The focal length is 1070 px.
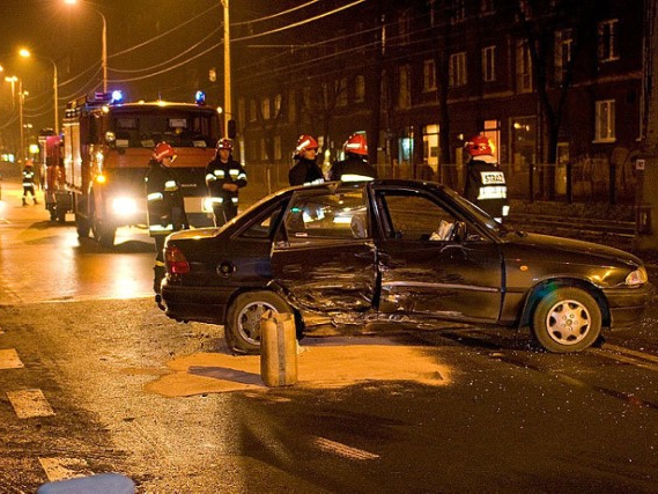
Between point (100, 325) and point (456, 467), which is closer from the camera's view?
point (456, 467)

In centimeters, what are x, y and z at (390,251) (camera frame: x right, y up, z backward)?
(50, -4, -871)

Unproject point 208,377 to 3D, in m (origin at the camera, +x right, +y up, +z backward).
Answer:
(-0.92, -1.00, -8.23)

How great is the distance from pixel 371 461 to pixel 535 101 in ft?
137

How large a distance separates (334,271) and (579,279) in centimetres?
200

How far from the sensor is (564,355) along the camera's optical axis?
8817mm

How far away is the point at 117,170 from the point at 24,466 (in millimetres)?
13366

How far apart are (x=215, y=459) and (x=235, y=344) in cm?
297

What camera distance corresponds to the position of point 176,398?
24.9ft

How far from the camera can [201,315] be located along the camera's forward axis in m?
9.07

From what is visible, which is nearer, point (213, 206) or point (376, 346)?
point (376, 346)

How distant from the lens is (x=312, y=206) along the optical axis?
29.7 feet

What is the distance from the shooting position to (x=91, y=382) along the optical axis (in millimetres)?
8214

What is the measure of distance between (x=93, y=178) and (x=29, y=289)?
22.7 feet

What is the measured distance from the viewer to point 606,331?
1001 cm

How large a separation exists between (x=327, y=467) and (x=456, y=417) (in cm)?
138

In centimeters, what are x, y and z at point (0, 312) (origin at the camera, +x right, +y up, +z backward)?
(-358, -72, -1171)

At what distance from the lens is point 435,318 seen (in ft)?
28.7

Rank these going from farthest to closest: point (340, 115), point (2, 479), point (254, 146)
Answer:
point (254, 146), point (340, 115), point (2, 479)

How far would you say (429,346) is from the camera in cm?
938

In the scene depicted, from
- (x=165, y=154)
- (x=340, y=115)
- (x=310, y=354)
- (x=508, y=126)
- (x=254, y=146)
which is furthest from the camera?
(x=254, y=146)

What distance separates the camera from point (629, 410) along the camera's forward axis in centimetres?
705
